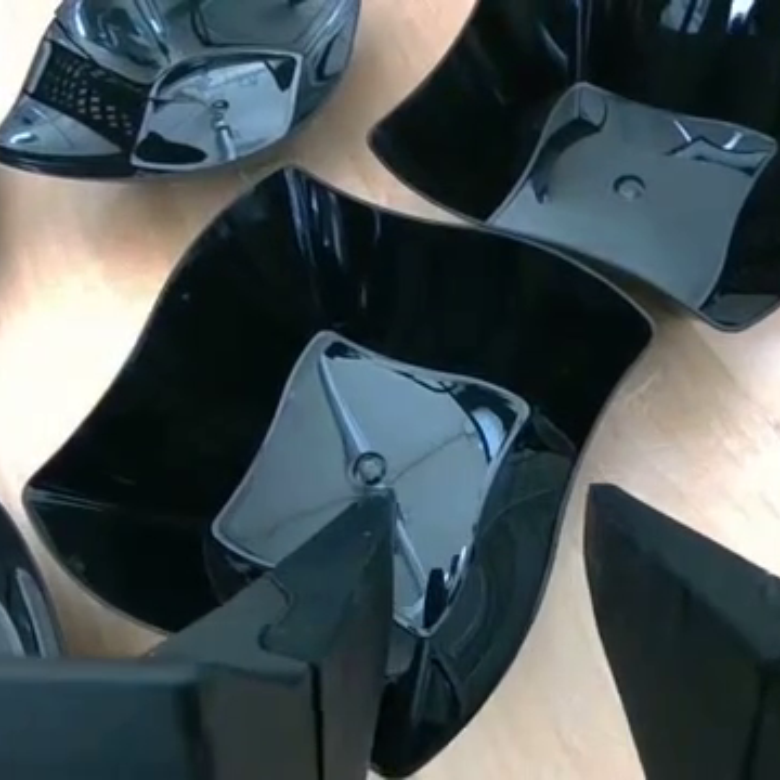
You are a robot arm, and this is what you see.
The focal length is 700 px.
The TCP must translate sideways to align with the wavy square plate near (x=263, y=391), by 0.046 metres left.
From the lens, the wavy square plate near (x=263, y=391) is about 0.160 metres away.
